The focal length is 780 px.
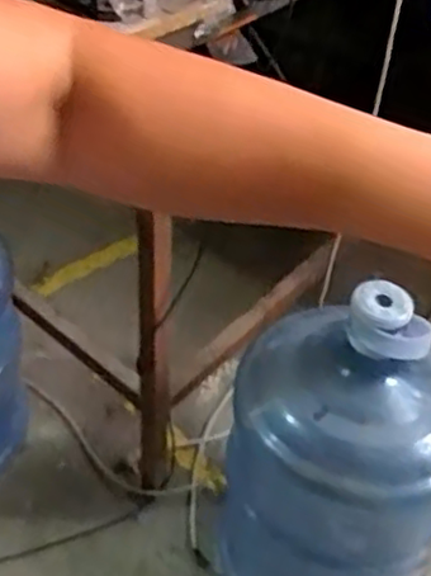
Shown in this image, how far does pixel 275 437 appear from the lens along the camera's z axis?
2.695ft

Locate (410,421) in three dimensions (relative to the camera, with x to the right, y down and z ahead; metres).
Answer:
(0.189, 0.129, 0.802)

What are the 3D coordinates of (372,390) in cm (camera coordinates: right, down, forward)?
(15.3, 9.9, 80.2)

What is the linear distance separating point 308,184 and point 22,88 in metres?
0.134

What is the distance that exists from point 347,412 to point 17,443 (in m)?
0.568

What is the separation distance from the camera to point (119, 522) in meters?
1.082

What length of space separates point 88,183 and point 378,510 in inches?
21.10

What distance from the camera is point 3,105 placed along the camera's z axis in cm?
31.6

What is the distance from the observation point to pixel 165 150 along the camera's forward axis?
0.353 metres

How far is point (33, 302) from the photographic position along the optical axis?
1120mm

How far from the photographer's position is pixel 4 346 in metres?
1.099

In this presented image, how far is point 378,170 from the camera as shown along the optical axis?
34.8 cm

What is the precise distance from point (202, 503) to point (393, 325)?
1.571 ft

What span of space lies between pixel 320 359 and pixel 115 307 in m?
0.929

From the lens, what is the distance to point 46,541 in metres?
1.059

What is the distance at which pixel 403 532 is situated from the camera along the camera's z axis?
2.650 ft

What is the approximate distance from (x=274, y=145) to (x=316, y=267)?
0.804m

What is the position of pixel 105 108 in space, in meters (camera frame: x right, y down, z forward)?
(-0.050, -0.081, 0.345)
